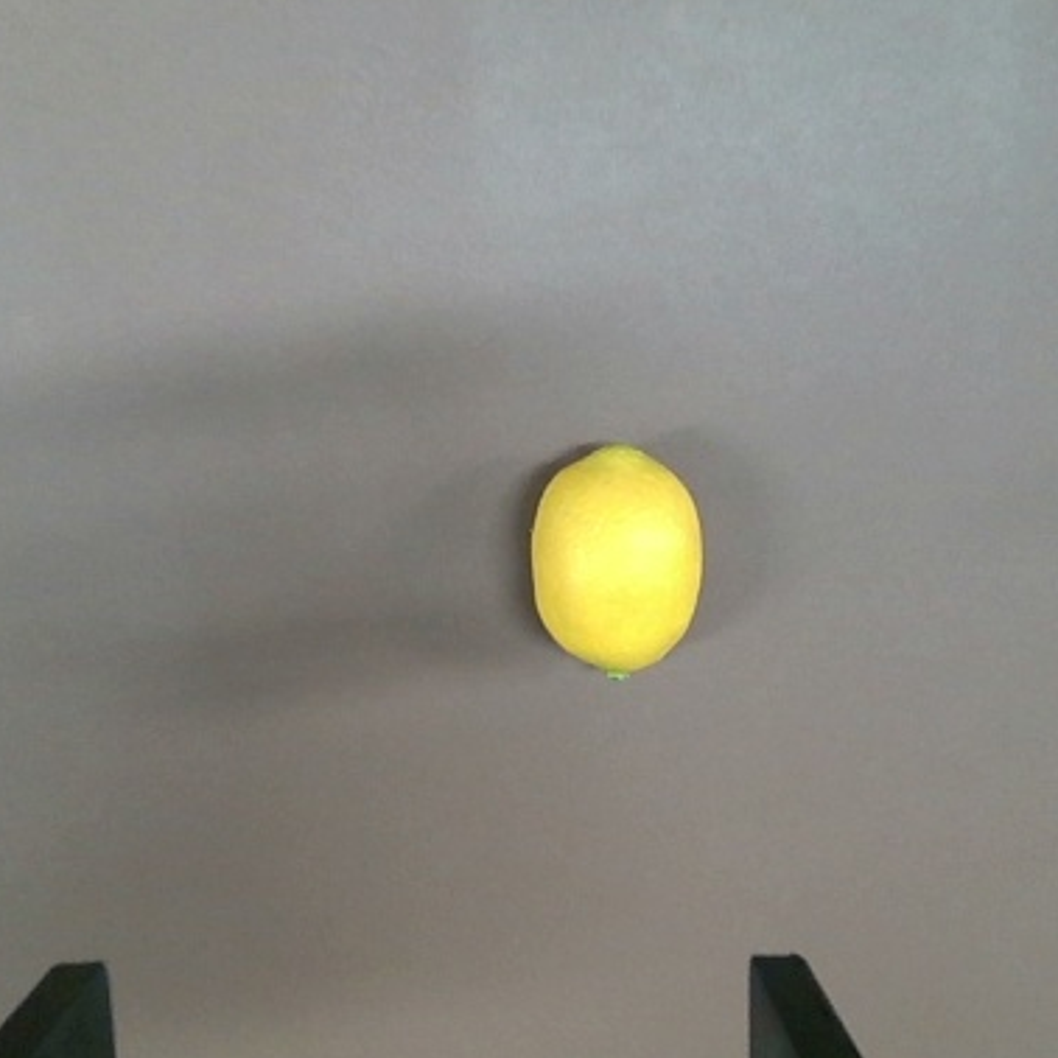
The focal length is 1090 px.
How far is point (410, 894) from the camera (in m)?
0.47
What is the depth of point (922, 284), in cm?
39.4
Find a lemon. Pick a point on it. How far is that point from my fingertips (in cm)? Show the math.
Where the fingertips would meet: at (433, 972), depth ≈ 16.4 cm
Lemon: at (619, 538), depth ≈ 36.6 cm
Ahead = object depth - fingertip depth = 36.6 - 16.4 = 20.2 cm
Right of the fingertips ≈ 4.9 cm
Down from the fingertips ≈ -7.3 cm
Straight-line distance = sqrt(ahead^2 + right^2 + down^2) = sqrt(20.2^2 + 4.9^2 + (-7.3)^2) = 22.0 cm
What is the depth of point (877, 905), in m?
0.46
